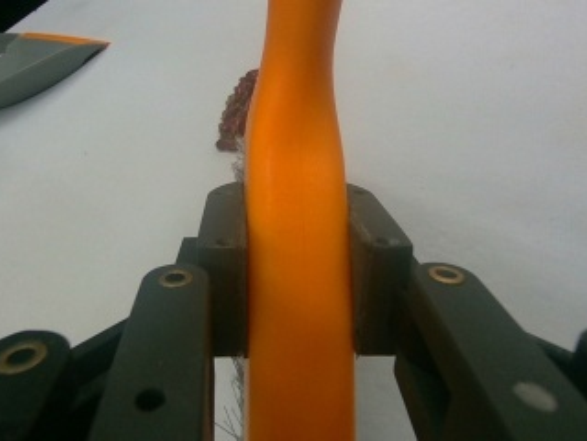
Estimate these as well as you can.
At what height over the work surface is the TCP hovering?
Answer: 7.6 cm
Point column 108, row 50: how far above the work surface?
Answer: 0.0 cm
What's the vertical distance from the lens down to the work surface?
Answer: 16.8 cm
